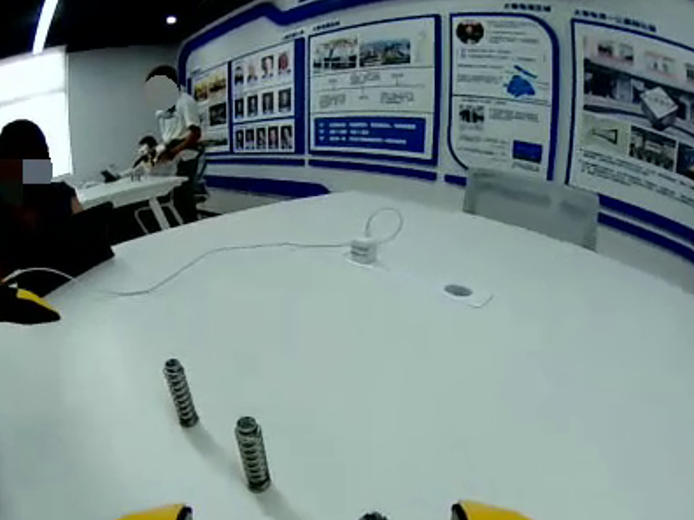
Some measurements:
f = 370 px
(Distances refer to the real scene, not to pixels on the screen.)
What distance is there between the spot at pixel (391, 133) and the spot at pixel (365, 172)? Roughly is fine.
Estimated: 15 inches.
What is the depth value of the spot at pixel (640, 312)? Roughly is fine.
About 19 inches.
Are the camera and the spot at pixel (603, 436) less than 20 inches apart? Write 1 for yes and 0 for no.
1
